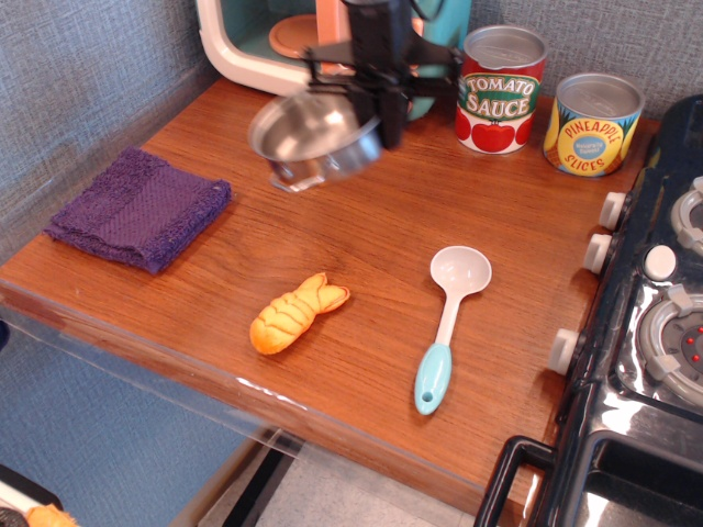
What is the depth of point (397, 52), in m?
0.399
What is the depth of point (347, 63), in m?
0.413
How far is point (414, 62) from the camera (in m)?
0.404
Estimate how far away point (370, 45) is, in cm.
39.8
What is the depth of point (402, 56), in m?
0.409
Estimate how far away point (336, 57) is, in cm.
41.7
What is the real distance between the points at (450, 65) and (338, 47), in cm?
7.4
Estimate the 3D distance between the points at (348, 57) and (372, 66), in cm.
1.9
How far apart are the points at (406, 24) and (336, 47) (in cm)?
4.6
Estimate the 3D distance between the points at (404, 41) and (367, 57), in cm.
2.8
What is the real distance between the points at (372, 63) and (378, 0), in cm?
4.6
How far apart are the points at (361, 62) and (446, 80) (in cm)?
5.4
